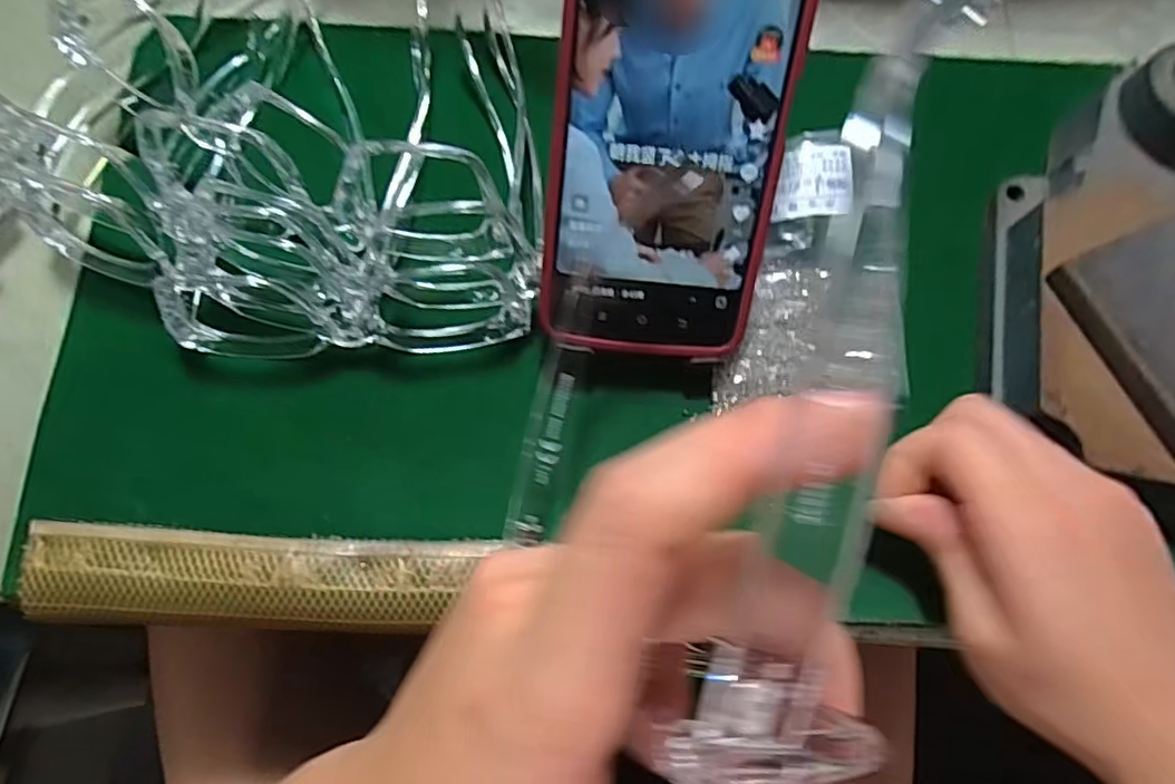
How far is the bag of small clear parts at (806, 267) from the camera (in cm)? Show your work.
Endpoints: (854, 117), (853, 389)
Real span ≈ 11.3 cm
Span in pixels = √((854 − 853)² + (389 − 117)²) = 272 px
Focal length ≈ 660 px
Distance = focal length × real span / span in pixels = 660 × 11.3 / 272 = 27.4 cm
